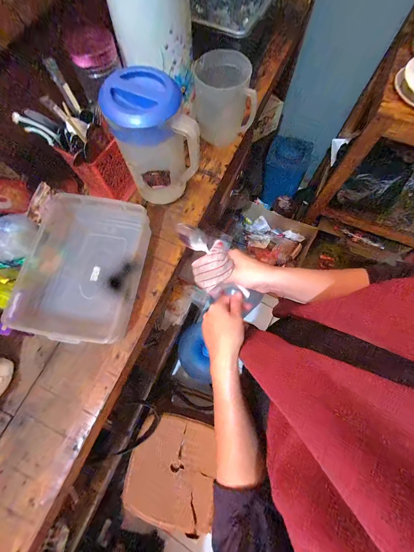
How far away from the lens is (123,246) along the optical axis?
508 mm

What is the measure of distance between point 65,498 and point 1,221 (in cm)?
75.3

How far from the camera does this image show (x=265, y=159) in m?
1.318

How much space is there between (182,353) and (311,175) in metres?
1.285

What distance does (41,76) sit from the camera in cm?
39.3

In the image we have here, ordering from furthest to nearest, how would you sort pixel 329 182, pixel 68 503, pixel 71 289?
pixel 329 182
pixel 68 503
pixel 71 289

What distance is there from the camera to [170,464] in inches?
27.15

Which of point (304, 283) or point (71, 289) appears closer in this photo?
point (304, 283)

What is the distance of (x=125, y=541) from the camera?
1.120 m

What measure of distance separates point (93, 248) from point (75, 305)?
0.427 ft

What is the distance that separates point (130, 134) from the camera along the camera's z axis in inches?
14.69

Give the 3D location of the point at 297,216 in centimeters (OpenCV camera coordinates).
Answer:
(60.3, -39.5, 151.9)

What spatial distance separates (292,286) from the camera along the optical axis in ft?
1.147

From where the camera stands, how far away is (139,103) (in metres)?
0.359

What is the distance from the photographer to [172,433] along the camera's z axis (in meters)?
0.724

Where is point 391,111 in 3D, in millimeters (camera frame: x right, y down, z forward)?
(540, -483, 668)

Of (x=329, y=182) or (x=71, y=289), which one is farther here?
(x=329, y=182)

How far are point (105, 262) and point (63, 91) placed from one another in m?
0.322

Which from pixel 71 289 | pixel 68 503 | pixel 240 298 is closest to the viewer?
pixel 240 298

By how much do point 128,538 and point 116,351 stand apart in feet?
4.491

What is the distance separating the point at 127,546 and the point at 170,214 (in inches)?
63.03

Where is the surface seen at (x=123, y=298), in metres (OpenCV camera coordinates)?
(-0.165, 0.044, 0.449)

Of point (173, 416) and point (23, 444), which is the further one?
point (173, 416)
